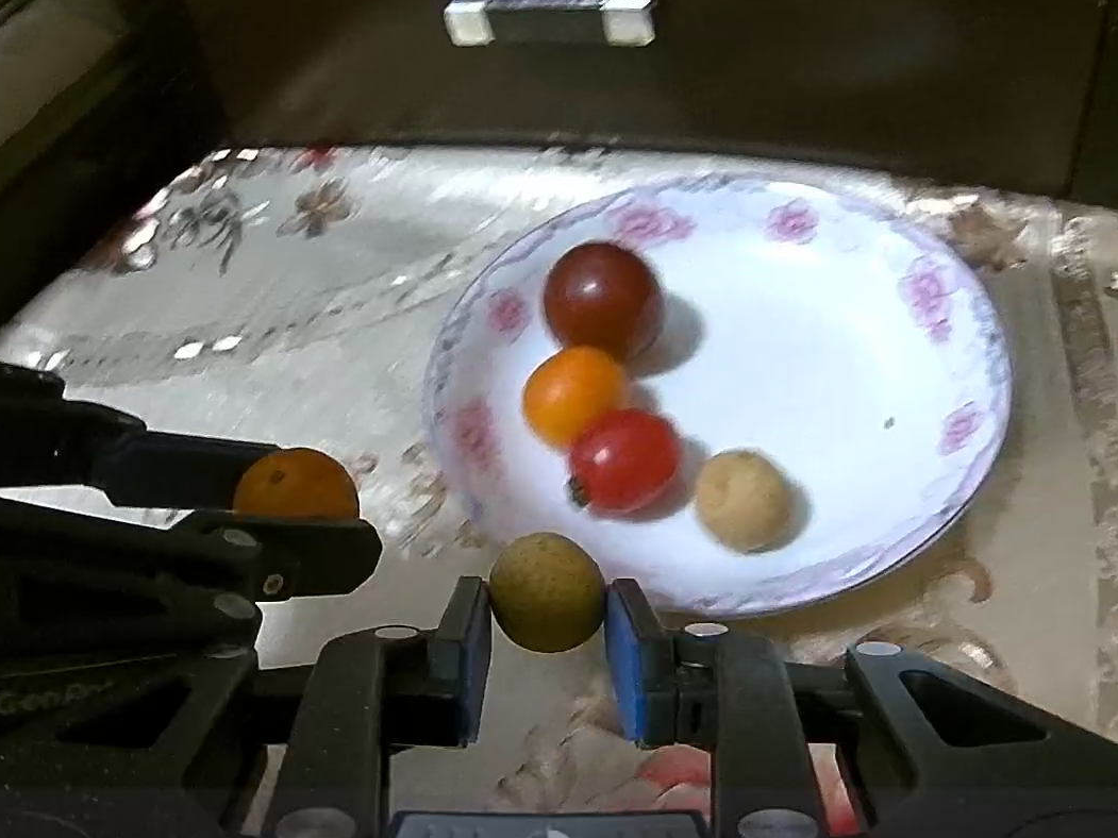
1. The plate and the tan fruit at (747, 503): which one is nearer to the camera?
The tan fruit.
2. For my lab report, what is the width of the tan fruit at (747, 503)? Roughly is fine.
~1 inch.
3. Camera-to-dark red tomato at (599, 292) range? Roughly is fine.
~10 inches.
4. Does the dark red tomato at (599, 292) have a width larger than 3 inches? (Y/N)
N.
